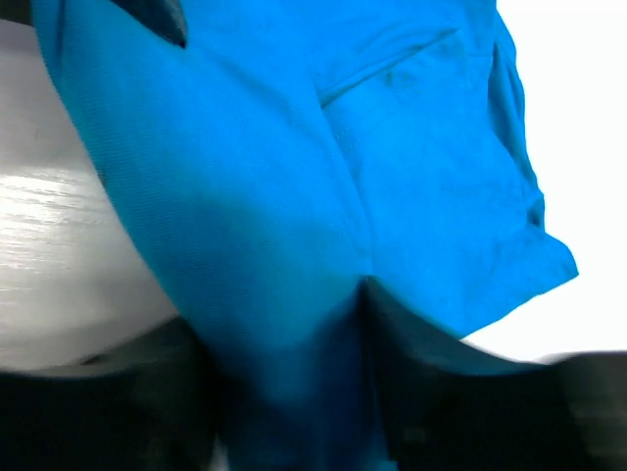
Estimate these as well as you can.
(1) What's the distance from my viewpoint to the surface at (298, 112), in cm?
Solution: 13.3 cm
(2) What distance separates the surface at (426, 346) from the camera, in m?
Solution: 0.083 m
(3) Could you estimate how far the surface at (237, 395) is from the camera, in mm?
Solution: 109 mm
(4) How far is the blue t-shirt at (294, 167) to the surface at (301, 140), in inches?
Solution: 0.5 in
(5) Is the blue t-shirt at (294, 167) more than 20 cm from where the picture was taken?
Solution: Nope
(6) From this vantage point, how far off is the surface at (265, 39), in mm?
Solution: 137 mm
